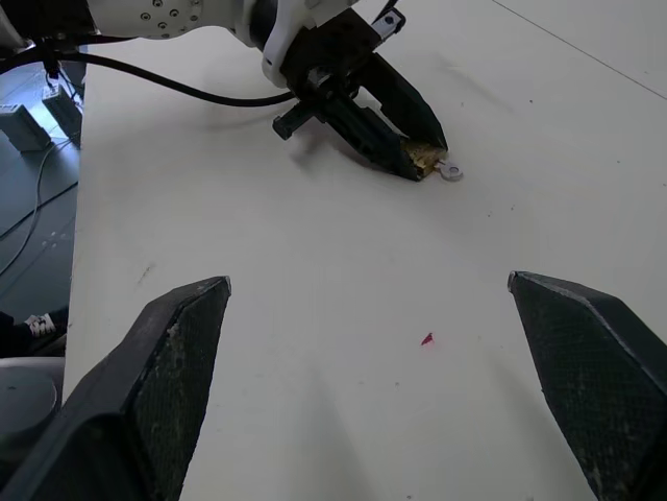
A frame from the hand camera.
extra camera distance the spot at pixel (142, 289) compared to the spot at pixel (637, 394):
16.7cm.
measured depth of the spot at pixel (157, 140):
31.3cm.
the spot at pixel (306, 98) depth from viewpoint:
25.7cm.
